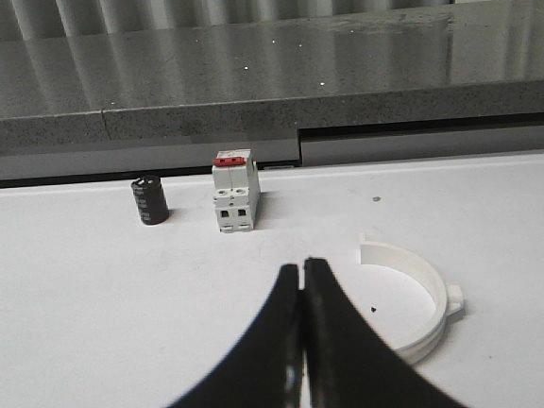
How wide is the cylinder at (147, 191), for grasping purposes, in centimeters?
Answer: 2.9
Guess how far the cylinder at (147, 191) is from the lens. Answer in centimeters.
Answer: 48.7
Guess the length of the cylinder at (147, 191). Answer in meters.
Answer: 0.053
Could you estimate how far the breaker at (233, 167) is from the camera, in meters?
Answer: 0.462
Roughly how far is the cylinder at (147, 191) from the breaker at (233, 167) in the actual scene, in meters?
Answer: 0.099
